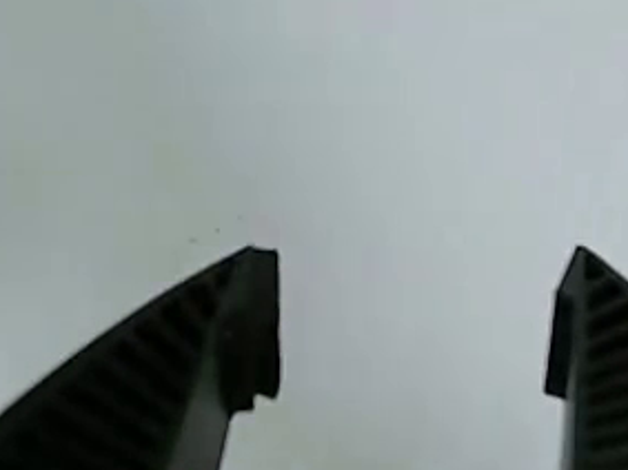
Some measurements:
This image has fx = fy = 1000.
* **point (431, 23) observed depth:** 244 mm.
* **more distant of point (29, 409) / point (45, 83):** Point (45, 83).
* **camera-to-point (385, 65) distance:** 248 mm.
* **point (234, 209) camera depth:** 260 mm.
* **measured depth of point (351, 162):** 254 mm.
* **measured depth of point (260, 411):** 269 mm.
